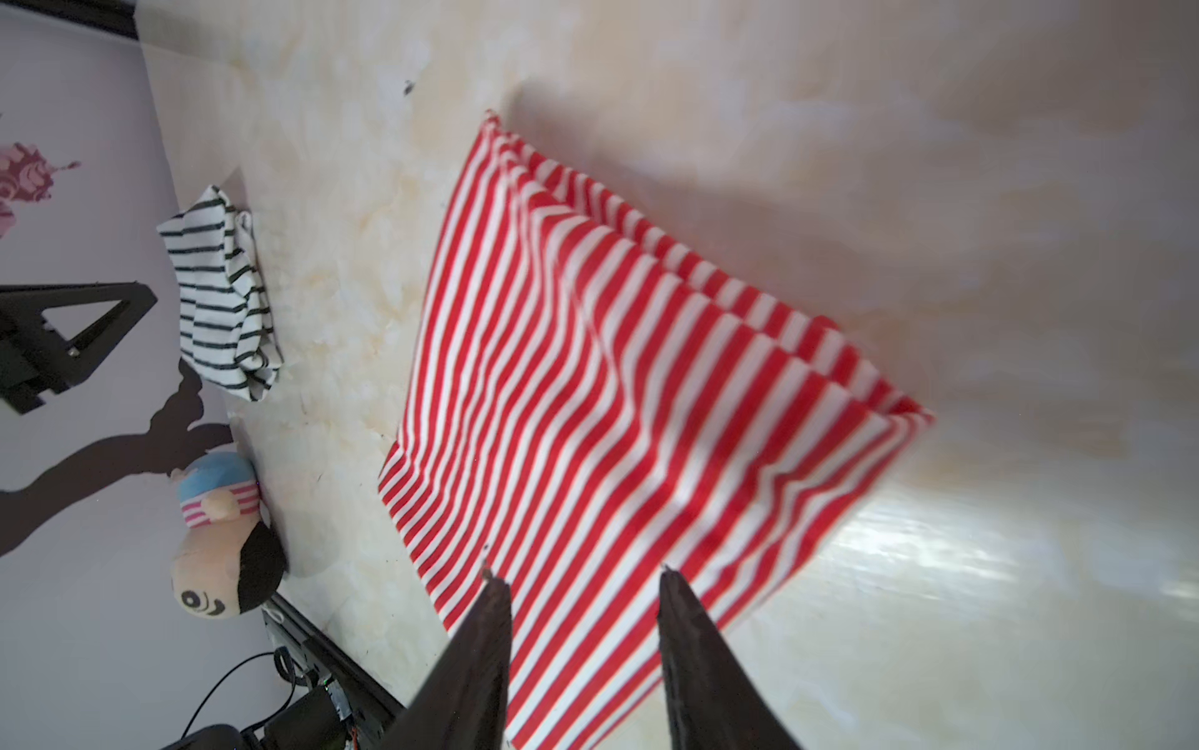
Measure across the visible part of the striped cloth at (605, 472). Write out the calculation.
Actual size ~ 17.0 cm
Endpoints: (424, 308), (754, 606)
Size in the image = sqrt((754 - 424)**2 + (606 - 308)**2) = 445 px
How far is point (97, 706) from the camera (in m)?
0.509
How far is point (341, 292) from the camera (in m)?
0.300
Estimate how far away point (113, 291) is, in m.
0.335
